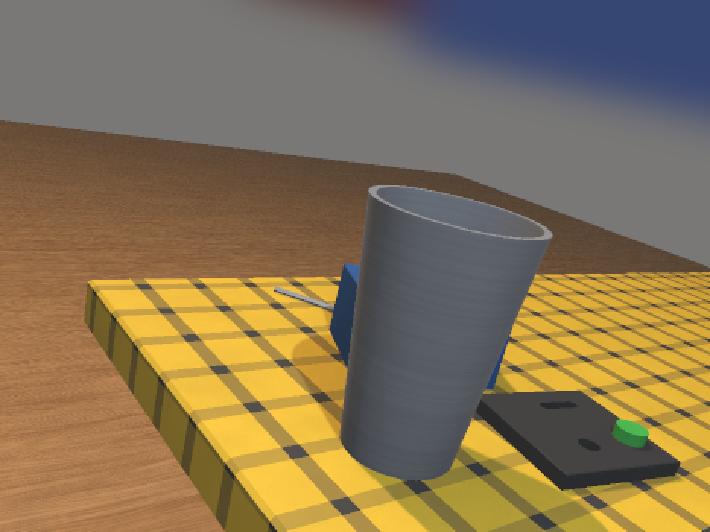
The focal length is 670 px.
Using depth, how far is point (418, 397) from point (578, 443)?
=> Roughly 11.3 centimeters.
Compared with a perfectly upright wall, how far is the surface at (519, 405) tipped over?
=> Roughly 90 degrees.
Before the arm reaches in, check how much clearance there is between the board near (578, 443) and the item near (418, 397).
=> Roughly 3.4 centimeters.
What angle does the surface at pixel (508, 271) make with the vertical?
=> Roughly 6 degrees.
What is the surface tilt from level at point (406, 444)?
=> Roughly 84 degrees.
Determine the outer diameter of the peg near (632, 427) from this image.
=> Roughly 1.6 centimeters.
